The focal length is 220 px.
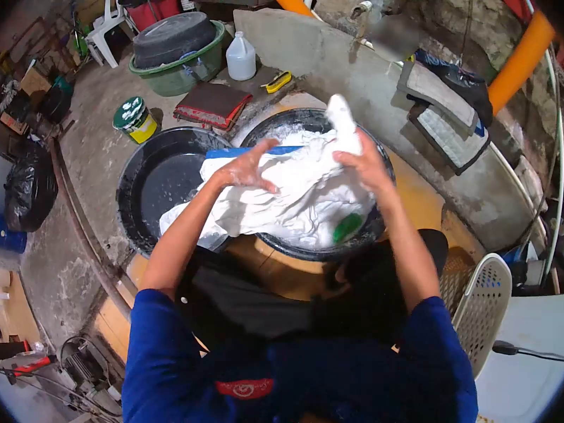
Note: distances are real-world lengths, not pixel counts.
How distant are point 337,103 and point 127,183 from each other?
2.474ft

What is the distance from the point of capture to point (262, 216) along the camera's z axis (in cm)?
57.7

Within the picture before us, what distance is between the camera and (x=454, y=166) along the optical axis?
2.154ft

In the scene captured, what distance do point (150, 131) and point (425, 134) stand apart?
3.774ft

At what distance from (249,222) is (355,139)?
0.350m

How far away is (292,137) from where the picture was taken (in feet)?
2.465

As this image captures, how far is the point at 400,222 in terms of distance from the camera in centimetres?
34.1

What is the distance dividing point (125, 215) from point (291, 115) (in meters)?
0.715

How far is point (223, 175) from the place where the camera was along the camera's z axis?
0.369m

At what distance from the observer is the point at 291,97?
3.274 feet

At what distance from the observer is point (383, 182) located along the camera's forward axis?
34.3 cm

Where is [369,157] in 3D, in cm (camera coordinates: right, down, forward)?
(15.3, -9.4, 34.9)

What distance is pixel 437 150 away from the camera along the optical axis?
2.177 ft

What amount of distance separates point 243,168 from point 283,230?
0.897 feet

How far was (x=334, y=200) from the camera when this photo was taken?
641mm

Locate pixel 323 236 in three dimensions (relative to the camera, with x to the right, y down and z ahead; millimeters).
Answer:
(135, 80, 693)

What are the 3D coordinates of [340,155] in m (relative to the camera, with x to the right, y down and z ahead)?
(0.101, -0.095, 0.352)
